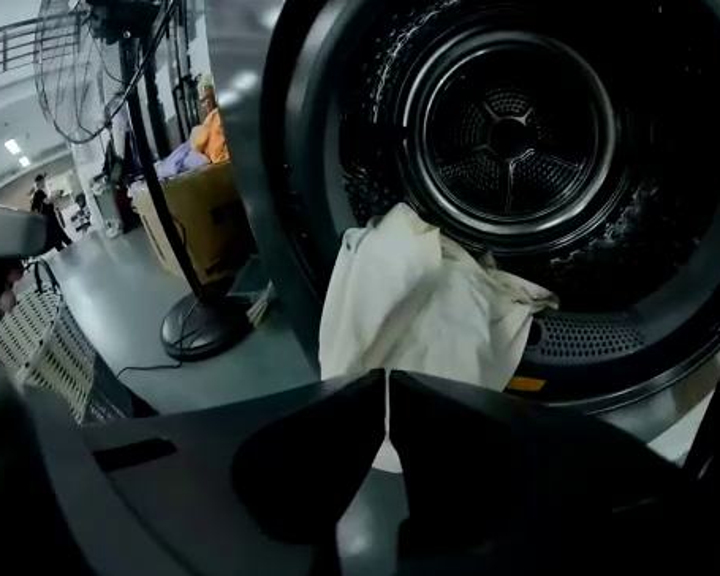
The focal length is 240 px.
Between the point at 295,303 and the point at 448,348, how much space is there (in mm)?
200

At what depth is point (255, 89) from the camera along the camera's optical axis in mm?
150

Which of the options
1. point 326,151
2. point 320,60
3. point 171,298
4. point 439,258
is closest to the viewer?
point 320,60

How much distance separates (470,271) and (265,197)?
8.58 inches

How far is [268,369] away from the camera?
0.63 meters

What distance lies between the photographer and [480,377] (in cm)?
17.7

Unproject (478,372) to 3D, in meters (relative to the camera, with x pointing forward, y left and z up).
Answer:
(0.177, -0.094, -0.071)

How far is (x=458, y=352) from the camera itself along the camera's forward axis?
0.18m

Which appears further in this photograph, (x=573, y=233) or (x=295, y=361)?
(x=295, y=361)

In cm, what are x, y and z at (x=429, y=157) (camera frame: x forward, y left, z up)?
(51.7, -16.8, 32.1)

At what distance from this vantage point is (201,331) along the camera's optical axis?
0.71 metres

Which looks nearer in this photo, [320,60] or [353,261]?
[320,60]

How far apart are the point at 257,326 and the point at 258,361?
0.436 feet

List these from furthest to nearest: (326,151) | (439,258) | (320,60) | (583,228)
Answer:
1. (583,228)
2. (439,258)
3. (326,151)
4. (320,60)

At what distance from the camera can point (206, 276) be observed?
965mm

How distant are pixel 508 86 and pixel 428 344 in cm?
56.4

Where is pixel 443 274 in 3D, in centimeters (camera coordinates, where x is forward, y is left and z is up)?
(20.0, -7.3, 1.1)

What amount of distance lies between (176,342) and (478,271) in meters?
0.88

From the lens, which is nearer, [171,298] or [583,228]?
[583,228]

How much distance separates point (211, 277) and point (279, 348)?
1.873 feet

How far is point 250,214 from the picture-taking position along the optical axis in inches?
9.91

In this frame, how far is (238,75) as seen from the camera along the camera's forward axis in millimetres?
149

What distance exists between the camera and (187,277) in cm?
72.9
